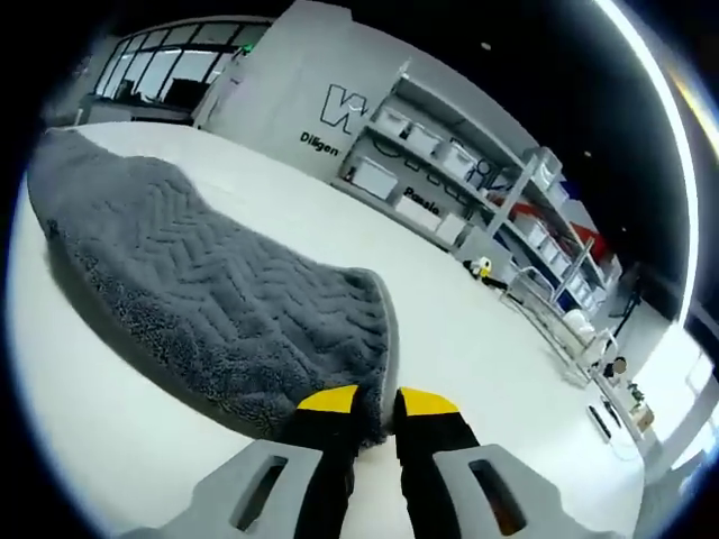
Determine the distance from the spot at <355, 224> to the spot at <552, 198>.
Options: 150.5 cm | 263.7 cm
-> 263.7 cm
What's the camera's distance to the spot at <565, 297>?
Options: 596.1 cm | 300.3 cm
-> 300.3 cm
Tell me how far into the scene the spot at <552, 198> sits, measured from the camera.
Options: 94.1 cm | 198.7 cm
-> 198.7 cm
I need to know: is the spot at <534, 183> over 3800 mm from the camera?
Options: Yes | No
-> No
